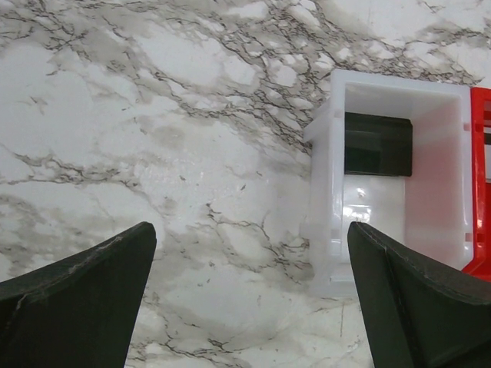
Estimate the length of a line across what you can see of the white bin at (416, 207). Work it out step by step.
Real size ≈ 12.9 cm
Opposite edges: (311, 183), (471, 182)
Size in the image = √((471 - 311)² + (183 - 182)²) = 160 px
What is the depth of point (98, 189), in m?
0.286
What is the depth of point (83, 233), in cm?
28.1
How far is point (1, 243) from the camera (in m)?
0.269
